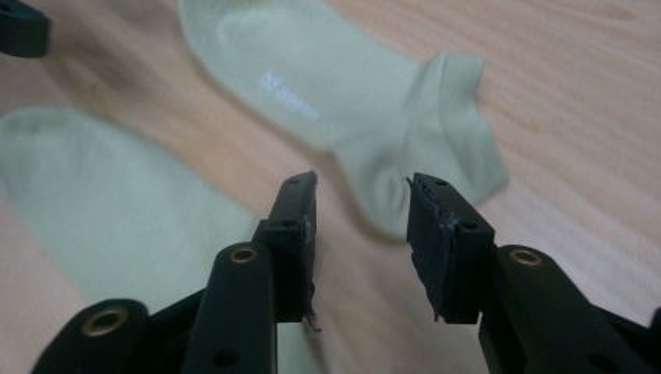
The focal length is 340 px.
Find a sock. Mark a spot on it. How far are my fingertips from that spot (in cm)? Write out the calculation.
Where the fingertips would meet: pixel (356, 206), depth ≈ 11.2 cm
Sock: pixel (131, 222), depth ≈ 15.6 cm
Forward = object depth - fingertip depth = 15.6 - 11.2 = 4.4 cm
Right of the fingertips ≈ -10.0 cm
Down from the fingertips ≈ 1.0 cm
Distance = √(forward² + right² + down²) = √(4.4² + (-10.0)² + 1.0²) = 11.0 cm
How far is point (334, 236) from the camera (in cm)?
15.3
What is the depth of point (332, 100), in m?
0.180
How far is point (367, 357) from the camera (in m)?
0.134
